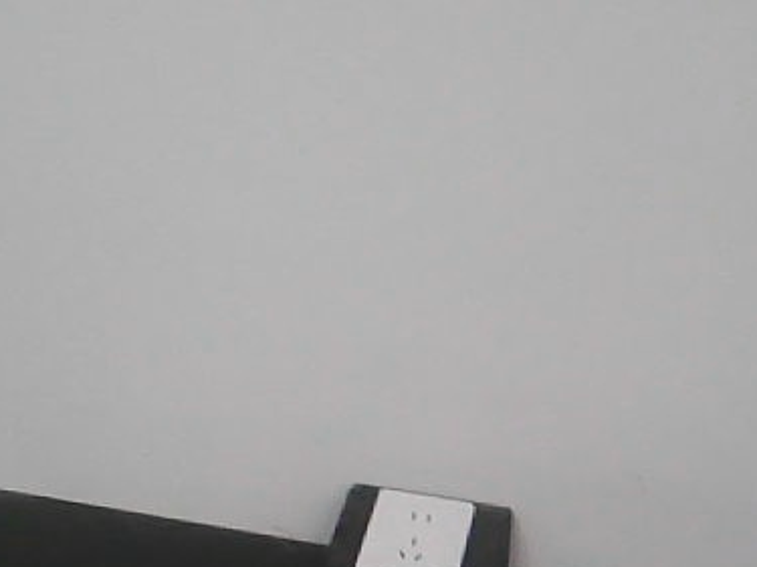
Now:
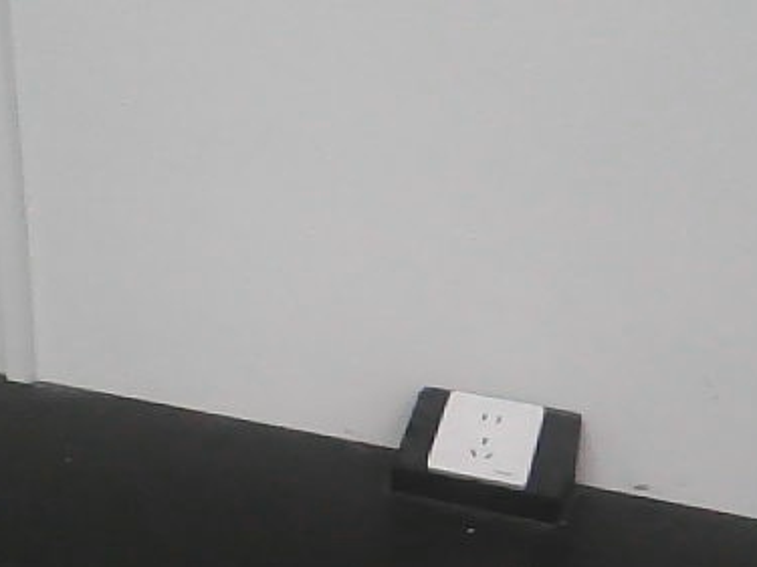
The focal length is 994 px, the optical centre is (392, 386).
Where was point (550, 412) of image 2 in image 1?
[480, 508]
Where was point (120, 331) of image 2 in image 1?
[42, 431]
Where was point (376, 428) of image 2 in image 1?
[305, 526]
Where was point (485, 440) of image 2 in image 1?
[414, 541]
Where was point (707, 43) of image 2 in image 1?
[617, 148]
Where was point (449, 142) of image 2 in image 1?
[368, 242]
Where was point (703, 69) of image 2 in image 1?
[614, 173]
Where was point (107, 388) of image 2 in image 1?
[31, 488]
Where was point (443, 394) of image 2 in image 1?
[372, 491]
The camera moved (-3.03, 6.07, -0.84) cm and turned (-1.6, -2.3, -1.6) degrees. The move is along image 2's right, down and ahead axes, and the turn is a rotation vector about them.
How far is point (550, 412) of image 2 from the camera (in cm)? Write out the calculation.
In image 1: (480, 508)
Lens distortion: small
Without the rotation = (480, 508) rotated by (1.6, 2.3, 1.6) degrees = (517, 483)
Parallax in y = 483 - 412 = 71 px
Pixels from centre = 483 - 386 = 97 px
Depth = (focal length * move down - pixels from centre * move ahead) / parallax = (994 * 6.07 - 97 * (-0.84)) / 71 = (6033.58 - (-81.48)) / 71 = 6115.06 / 71 = 86.1 cm
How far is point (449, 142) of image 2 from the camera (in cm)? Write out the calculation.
In image 1: (368, 242)
Lens distortion: small
Without the rotation = (368, 242) rotated by (1.6, 2.3, 1.6) degrees = (412, 213)
Parallax in y = 213 - 142 = 71 px
Pixels from centre = 213 - 386 = -173 px
Depth = (focal length * move down - pixels from centre * move ahead) / parallax = (994 * 6.07 - (-173) * (-0.84)) / 71 = (6033.58 - 145.32) / 71 = 5888.26 / 71 = 82.9 cm
